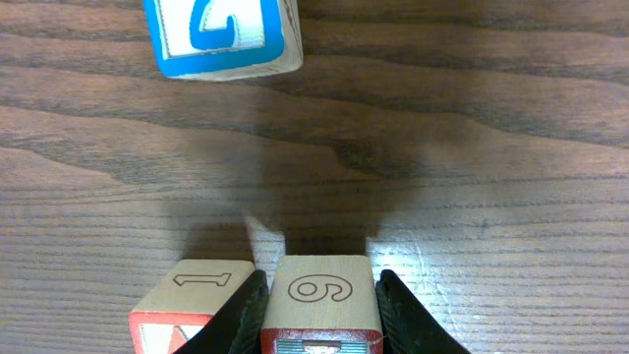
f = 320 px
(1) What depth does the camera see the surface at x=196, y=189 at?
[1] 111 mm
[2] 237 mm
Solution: 1
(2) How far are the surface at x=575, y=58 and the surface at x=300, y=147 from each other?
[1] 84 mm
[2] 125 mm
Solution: 1
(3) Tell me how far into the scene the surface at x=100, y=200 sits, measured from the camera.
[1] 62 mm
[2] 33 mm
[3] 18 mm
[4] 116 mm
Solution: 4
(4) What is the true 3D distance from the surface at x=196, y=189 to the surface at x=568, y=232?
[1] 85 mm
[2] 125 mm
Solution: 2
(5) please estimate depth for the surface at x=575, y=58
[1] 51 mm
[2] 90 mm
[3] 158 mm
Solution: 2
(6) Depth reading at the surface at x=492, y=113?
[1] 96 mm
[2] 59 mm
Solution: 1
